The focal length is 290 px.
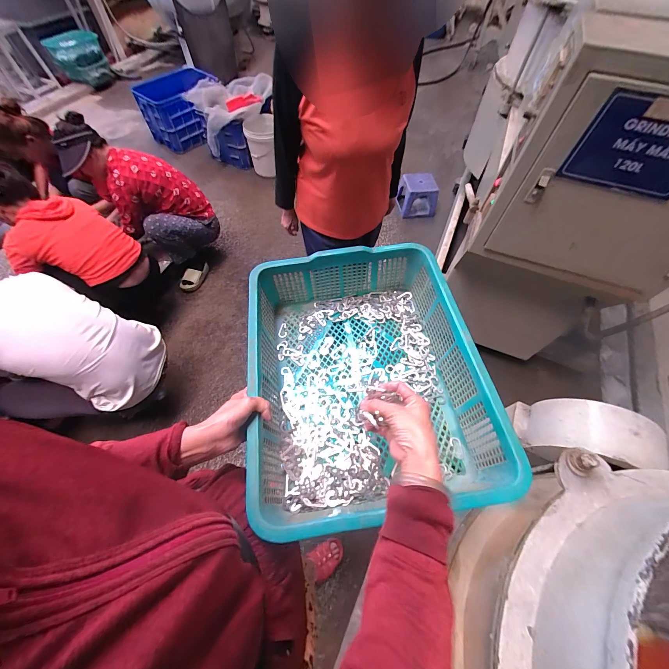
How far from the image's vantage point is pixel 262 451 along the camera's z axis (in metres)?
0.428

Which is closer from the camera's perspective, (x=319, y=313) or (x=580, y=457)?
(x=580, y=457)

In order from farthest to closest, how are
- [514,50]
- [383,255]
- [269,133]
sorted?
[269,133] → [514,50] → [383,255]

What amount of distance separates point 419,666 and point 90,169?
2.022 m

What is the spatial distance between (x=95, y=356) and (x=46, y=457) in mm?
1010

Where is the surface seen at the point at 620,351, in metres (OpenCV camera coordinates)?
(1.573, 0.096, 1.596)

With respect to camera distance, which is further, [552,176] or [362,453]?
[552,176]

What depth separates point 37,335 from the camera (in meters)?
0.918

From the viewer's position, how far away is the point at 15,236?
109.9 cm

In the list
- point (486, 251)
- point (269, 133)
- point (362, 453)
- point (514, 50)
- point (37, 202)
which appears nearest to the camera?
point (362, 453)

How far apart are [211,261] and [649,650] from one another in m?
2.167

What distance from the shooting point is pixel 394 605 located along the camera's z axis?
0.782ft

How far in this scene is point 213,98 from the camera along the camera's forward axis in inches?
82.44

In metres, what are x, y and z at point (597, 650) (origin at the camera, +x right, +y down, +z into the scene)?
(0.226, 0.272, 0.250)

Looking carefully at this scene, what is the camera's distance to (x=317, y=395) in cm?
57.1

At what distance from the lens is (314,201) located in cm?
98.4

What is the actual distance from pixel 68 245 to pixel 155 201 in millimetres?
465

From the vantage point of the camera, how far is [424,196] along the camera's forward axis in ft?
7.022

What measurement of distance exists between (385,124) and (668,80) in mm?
550

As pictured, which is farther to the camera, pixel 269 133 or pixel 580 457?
pixel 269 133

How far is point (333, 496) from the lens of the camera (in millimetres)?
462

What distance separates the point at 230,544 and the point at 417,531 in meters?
0.174

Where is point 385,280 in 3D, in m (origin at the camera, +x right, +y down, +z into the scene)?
(0.117, -0.125, 0.673)
